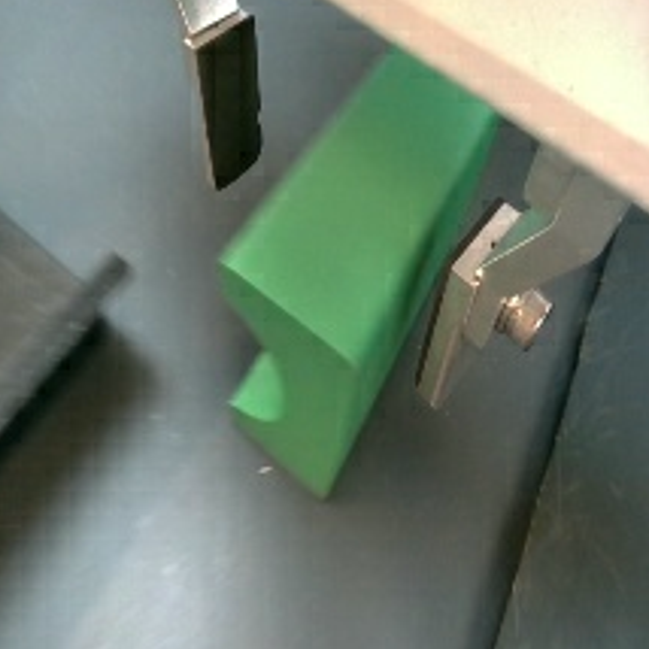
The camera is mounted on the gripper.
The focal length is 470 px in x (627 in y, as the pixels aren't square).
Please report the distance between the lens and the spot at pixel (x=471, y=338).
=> ~11.7 cm.
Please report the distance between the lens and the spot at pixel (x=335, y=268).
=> ~10.4 cm.
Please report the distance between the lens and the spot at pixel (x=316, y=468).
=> ~13.1 cm.
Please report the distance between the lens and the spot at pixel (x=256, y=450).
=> ~14.7 cm.
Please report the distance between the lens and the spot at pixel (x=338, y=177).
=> ~11.6 cm.
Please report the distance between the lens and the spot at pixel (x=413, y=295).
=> ~13.2 cm.
